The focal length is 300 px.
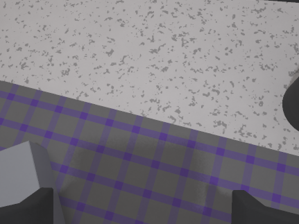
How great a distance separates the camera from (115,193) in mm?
301

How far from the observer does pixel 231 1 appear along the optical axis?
14.44 inches

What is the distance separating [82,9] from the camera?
379 millimetres

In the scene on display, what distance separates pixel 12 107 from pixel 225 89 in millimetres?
242

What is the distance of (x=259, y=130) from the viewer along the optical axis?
12.31 inches

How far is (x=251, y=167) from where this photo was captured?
11.77 inches

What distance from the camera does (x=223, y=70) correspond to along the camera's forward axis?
0.34m

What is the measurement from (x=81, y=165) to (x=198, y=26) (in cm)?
21.2

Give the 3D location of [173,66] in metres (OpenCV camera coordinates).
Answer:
(0.028, -0.052, 0.344)

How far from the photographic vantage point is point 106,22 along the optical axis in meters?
0.37

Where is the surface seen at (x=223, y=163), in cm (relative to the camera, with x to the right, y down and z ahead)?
(7.6, 5.3, 30.2)

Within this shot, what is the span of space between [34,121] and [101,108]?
3.00 inches

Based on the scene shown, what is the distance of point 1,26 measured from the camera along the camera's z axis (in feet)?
1.25

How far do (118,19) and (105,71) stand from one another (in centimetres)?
7.2

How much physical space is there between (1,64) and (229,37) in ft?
0.91

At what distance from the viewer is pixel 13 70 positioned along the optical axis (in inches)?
14.08

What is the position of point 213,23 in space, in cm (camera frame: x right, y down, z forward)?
(7.8, -10.7, 35.9)
